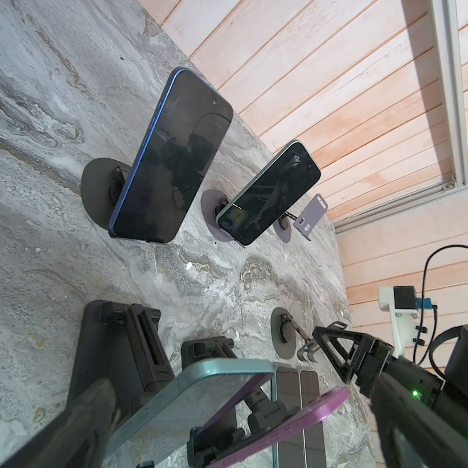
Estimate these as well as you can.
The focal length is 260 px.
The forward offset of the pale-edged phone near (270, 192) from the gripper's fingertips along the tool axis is 0.262m.
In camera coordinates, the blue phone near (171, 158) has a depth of 0.227m.
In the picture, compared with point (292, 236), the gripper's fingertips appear lower.
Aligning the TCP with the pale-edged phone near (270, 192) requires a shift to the right.
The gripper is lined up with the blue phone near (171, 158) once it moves 0.062m to the left and 0.044m up.
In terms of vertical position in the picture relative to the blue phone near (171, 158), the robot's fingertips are further down.
